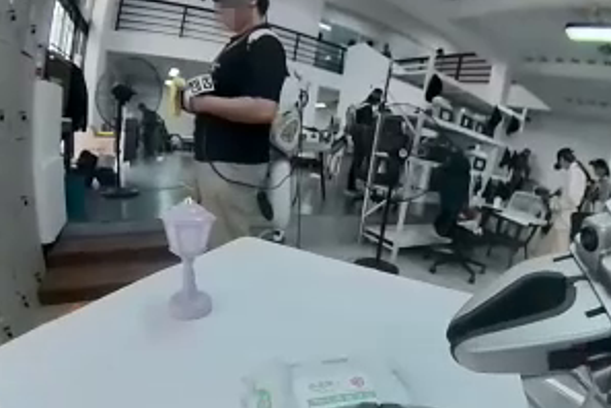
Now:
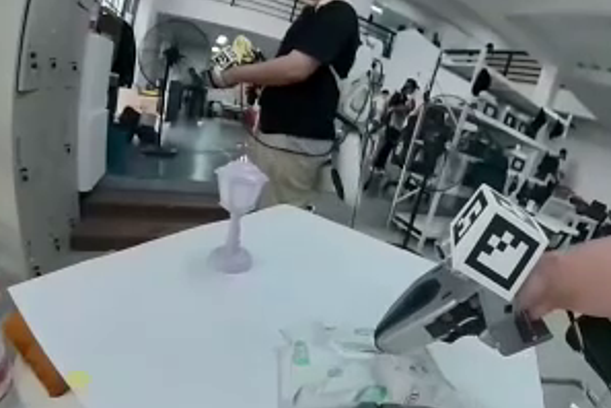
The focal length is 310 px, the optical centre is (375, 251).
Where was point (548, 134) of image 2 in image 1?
[505, 131]
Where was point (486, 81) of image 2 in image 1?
[438, 86]
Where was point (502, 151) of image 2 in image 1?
[463, 152]
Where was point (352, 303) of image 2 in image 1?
[317, 333]
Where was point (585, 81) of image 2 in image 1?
[535, 74]
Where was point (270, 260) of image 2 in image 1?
[231, 300]
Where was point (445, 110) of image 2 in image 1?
[401, 119]
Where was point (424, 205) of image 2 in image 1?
[393, 215]
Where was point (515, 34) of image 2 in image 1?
[462, 36]
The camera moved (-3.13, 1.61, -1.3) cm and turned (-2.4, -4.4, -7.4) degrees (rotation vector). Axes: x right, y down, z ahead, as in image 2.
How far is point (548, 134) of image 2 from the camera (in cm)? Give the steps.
Same point in image 1: (505, 131)
Lens distortion: too large to triangulate
Depth ~ 358.5 cm
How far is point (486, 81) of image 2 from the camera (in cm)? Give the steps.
Same point in image 1: (438, 86)
Lens distortion: too large to triangulate
Depth ~ 259.1 cm
